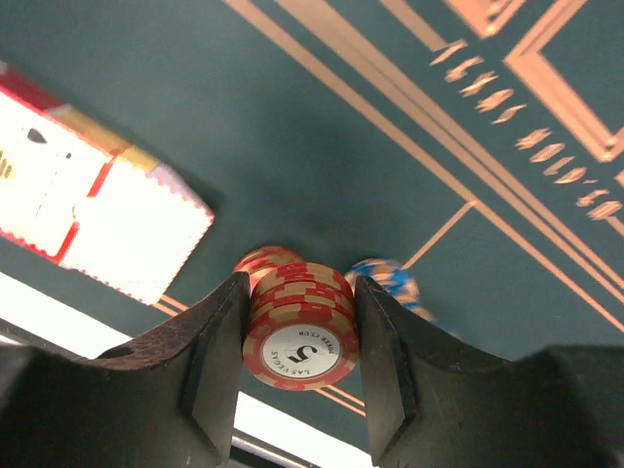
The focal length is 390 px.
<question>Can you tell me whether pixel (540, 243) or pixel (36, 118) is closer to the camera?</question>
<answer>The closer one is pixel (36, 118).</answer>
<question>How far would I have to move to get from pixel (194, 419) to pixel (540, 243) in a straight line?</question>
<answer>Approximately 208 mm.</answer>
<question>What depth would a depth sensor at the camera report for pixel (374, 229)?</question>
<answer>It's roughly 207 mm from the lens.</answer>
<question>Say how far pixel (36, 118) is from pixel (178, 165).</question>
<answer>I'd say 59 mm.</answer>
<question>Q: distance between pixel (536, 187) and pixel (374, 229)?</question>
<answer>They're about 86 mm apart.</answer>
